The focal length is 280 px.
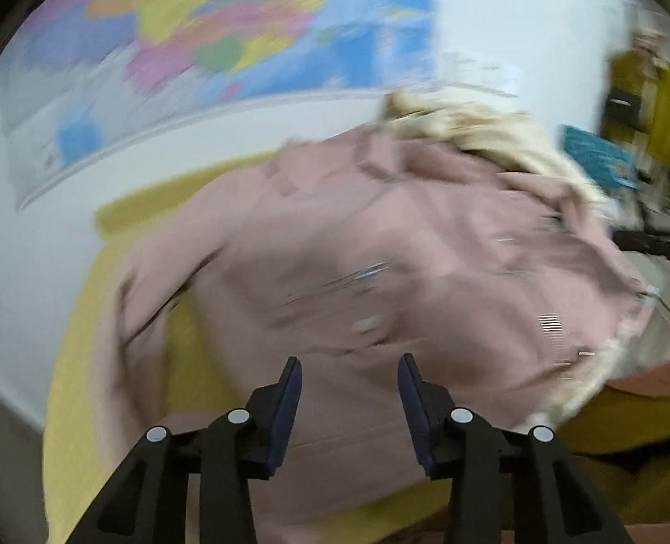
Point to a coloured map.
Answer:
(200, 40)

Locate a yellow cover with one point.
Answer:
(72, 389)

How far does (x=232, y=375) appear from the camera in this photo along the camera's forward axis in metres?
0.183

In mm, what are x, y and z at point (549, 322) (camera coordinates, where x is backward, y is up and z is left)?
(-187, -40, -183)

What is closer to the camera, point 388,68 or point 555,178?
point 555,178

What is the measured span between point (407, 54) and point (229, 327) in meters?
0.549

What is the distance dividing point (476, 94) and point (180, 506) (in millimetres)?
746

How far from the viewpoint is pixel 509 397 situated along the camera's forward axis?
14.9 centimetres

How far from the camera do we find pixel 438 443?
0.063 metres

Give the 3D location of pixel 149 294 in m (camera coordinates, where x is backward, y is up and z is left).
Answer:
(-0.227, -0.018, 0.177)

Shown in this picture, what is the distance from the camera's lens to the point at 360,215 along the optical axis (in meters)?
0.331

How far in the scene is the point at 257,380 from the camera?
0.180 meters

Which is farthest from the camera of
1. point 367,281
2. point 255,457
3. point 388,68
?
point 388,68

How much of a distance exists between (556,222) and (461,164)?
18.3 centimetres

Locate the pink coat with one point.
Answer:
(371,260)

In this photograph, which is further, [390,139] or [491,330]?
[390,139]

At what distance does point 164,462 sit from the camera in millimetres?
51

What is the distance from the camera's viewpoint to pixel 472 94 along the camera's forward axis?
0.494 m

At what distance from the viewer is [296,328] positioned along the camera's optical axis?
214 mm

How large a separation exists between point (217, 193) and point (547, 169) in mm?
517
